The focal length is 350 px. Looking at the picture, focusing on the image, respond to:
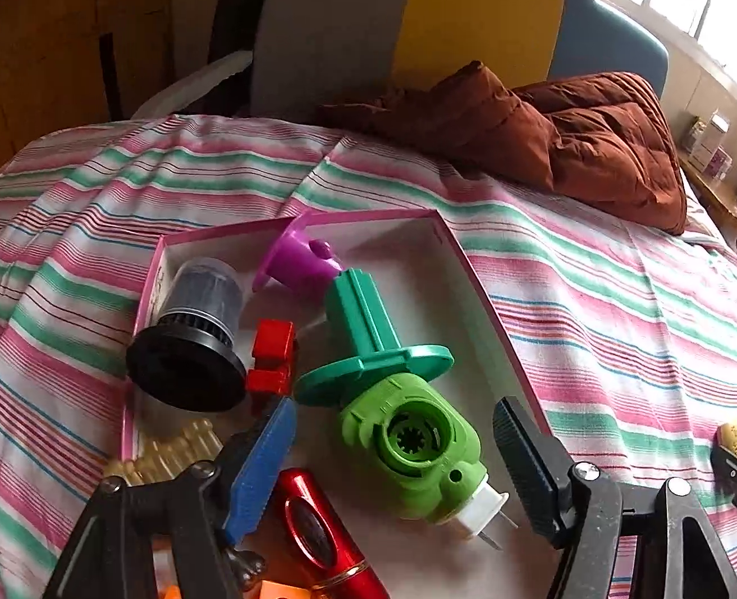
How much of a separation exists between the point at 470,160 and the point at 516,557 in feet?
1.109

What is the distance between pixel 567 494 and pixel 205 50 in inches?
56.43

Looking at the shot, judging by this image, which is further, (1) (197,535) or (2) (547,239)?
(2) (547,239)

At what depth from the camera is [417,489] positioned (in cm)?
11.1

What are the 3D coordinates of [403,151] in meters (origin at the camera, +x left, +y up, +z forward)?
(-0.035, 0.155, 0.337)

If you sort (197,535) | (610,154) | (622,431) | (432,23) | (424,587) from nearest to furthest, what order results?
(197,535)
(424,587)
(622,431)
(610,154)
(432,23)

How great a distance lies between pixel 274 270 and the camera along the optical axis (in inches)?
7.03

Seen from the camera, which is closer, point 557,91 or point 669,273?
point 669,273

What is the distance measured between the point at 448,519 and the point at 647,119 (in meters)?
0.622

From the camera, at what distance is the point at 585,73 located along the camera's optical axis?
1.972 feet

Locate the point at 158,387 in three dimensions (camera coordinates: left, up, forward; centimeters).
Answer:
(10.0, -4.0, 13.7)

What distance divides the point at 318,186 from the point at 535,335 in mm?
204

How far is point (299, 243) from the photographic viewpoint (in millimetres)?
179

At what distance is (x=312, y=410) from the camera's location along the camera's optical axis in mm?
162

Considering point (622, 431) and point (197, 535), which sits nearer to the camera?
point (197, 535)

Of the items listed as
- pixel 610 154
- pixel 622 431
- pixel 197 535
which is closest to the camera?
pixel 197 535

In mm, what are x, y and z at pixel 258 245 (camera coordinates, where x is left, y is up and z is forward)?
(70, 34, 209)

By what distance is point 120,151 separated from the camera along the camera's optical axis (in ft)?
1.004

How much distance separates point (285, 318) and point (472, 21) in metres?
0.831

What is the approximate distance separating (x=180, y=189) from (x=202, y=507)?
293mm

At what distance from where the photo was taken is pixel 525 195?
1.054 feet

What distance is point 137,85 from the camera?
0.791 m

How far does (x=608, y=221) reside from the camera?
1.076ft
